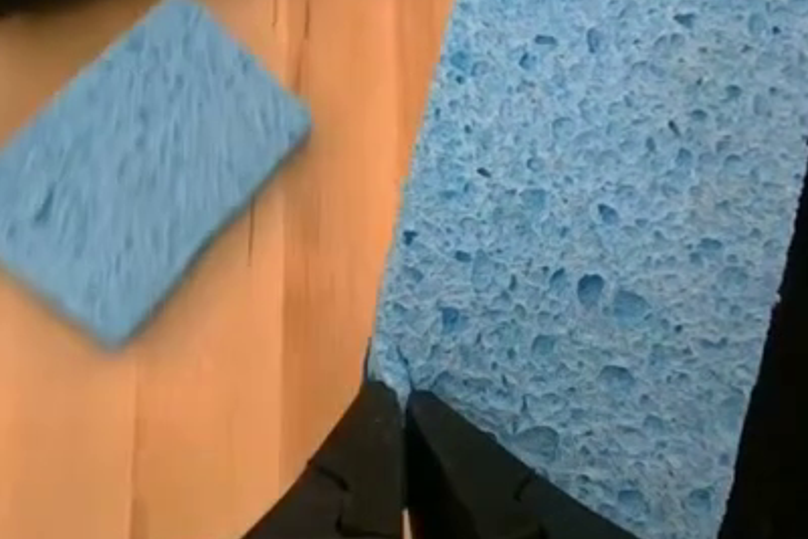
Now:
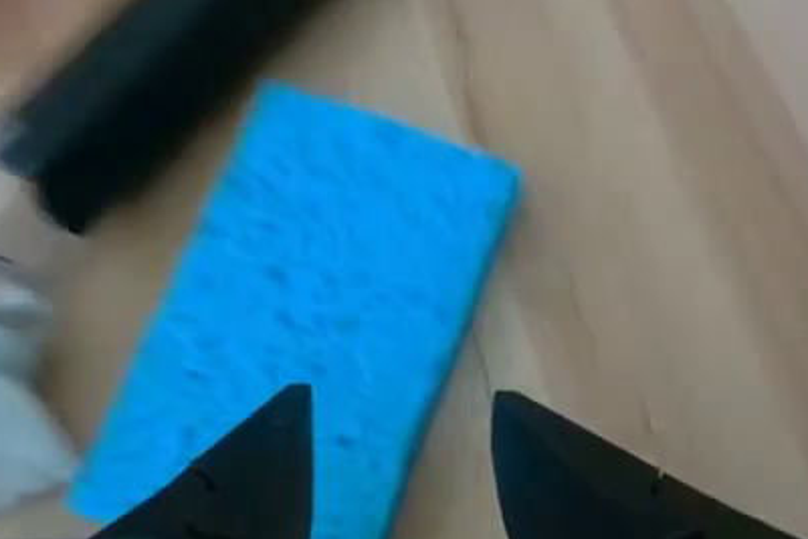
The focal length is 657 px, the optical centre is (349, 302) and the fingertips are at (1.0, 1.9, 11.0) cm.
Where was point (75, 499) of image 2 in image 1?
out of view
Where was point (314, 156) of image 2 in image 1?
[192, 49]
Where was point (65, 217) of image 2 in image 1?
out of view
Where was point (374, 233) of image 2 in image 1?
[216, 116]
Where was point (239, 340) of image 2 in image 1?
[104, 145]
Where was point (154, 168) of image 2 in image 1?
out of view
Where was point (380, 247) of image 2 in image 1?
[217, 126]
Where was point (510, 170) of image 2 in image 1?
[307, 117]
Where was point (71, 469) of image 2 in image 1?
out of view
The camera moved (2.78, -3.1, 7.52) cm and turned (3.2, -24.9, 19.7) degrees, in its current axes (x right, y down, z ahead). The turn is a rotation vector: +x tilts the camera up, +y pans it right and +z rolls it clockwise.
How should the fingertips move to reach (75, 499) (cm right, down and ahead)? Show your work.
Same point in image 1: out of view, so can't triangulate
Depth by eye ≈ 13.2 cm
Right of the camera = (x − centre x) × depth / focal length = (75 − 349) × 13.2 / 657 = -5.5 cm
Down from the camera = (y − centre y) × depth / focal length = (499 − 302) × 13.2 / 657 = 4.0 cm
From the fingertips = (right, down, depth) − fingertips = (-5.5, 4.0, 13.2) − (1.0, 1.9, 11.0) = (-6.5, 2.1, 2.2) cm
Between the fingers? no
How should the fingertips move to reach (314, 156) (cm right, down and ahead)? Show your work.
Same point in image 1: (192, 49)
Lens distortion: small
Without the rotation = (192, 49) rotated by (-3.2, 24.9, -19.7) degrees = (410, 114)
Parallax in x = 410 − 314 = 96 px
Pixels from centre = 410 − 349 = 61 px
Depth = (focal length × move right − pixels from centre × move ahead) / parallax = (657 × 2.78 − 61 × 7.52) / 96 = (1826.46 − 458.72) / 96 = 1367.74 / 96 = 14.2 cm
Right of the camera = (x − centre x) × depth / focal length = (314 − 349) × 14.2 / 657 = -0.8 cm
Down from the camera = (y − centre y) × depth / focal length = (156 − 302) × 14.2 / 657 = -3.2 cm
From the fingertips = (right, down, depth) − fingertips = (-0.8, -3.2, 14.2) − (1.0, 1.9, 11.0) = (-1.8, -5.1, 3.2) cm
Between the fingers? no
